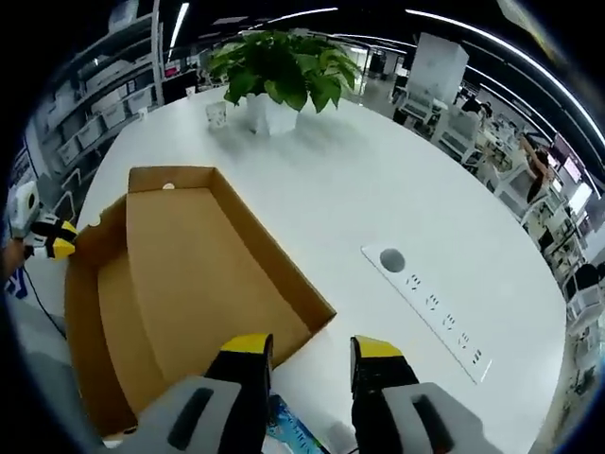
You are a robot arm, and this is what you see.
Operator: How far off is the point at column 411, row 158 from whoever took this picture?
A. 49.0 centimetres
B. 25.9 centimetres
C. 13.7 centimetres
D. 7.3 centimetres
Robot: A.
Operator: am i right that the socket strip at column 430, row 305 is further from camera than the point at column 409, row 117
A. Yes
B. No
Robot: B.
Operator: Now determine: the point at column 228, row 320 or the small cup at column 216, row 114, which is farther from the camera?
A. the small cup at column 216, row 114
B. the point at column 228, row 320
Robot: A.
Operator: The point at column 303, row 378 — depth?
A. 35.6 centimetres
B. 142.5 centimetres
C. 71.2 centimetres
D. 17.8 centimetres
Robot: D.
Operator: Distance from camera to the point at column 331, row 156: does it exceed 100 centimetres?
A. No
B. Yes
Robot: A.
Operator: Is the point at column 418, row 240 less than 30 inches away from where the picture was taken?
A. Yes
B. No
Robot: A.
